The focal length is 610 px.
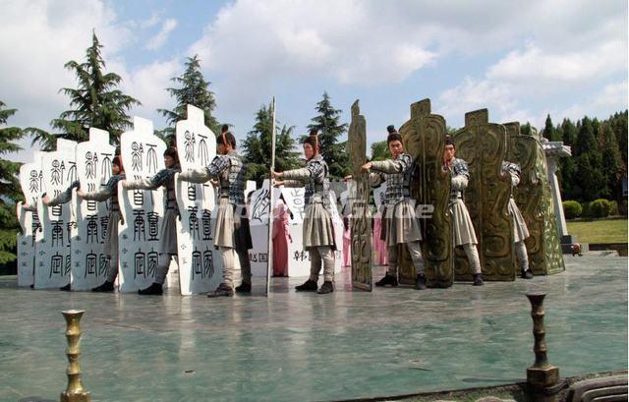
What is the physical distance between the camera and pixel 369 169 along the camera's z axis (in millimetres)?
6836

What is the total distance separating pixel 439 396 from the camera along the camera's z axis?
2791 mm

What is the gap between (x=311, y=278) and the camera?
768 centimetres

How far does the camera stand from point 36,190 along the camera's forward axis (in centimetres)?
995

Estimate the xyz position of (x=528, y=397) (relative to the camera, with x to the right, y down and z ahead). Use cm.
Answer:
(103, 94, 292)

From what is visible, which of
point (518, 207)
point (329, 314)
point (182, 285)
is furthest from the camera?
point (518, 207)

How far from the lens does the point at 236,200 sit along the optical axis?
738cm

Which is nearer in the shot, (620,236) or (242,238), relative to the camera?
(242,238)

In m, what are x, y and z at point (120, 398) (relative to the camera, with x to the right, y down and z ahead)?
(-0.91, 0.93, 2.86)

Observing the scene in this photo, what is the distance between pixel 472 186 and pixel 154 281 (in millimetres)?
4381

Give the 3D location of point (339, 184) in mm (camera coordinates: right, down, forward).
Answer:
(540, -360, 13117)

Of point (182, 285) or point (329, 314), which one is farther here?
point (182, 285)

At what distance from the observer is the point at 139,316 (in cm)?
554

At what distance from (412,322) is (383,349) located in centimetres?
106

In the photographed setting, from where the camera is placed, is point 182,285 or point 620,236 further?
point 620,236

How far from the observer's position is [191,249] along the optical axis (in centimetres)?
746

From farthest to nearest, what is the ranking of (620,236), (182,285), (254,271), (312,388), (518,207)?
(620,236) > (254,271) > (518,207) > (182,285) > (312,388)

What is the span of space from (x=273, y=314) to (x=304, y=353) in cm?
181

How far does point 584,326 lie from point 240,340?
247cm

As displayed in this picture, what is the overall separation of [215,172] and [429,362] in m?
4.30

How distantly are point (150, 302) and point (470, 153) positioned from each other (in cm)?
457

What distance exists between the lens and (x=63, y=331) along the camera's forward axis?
4.82 m

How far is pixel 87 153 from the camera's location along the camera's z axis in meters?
8.37
